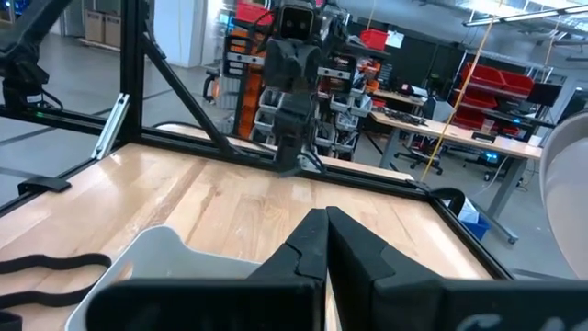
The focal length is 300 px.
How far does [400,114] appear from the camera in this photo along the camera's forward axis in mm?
2485

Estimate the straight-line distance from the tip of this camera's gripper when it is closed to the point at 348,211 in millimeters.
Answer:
495

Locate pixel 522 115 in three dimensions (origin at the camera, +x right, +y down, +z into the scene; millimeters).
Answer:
(2751, -624, 3570)

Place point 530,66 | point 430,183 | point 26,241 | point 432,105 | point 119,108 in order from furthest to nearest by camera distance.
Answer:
point 530,66
point 432,105
point 430,183
point 119,108
point 26,241

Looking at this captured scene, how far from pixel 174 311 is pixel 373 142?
362.8 centimetres

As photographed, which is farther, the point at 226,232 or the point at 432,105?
the point at 432,105

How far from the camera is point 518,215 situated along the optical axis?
299.6 cm

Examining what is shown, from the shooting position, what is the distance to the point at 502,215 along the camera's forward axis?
2.898 metres

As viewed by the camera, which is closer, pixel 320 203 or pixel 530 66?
pixel 320 203

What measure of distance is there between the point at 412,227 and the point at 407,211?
65mm

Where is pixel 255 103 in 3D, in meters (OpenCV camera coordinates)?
(-0.311, -0.502, 2.359)

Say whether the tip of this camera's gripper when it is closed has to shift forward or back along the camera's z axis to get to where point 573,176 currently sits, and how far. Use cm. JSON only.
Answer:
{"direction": "forward", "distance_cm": 4.6}

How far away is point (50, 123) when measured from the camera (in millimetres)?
646

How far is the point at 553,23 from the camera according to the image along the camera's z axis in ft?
12.943

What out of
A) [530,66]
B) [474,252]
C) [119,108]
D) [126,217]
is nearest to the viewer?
[126,217]

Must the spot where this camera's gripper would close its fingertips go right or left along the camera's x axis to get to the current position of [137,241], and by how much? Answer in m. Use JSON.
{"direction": "left", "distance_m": 0.158}

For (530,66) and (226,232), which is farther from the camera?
(530,66)

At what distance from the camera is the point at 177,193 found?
1.670 feet

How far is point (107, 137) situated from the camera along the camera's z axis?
57.7cm

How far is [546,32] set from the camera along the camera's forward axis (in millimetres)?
4015

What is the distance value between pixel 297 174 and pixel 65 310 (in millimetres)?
479

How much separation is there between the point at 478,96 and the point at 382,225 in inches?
150.75

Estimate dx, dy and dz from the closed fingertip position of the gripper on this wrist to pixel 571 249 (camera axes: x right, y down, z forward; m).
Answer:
(0.145, 0.028, 0.057)

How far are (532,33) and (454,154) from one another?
6.642 feet

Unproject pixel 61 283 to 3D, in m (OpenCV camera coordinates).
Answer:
(-0.241, 0.120, 0.304)

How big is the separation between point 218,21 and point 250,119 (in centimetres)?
320.7

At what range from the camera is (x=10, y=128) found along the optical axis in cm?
233.5
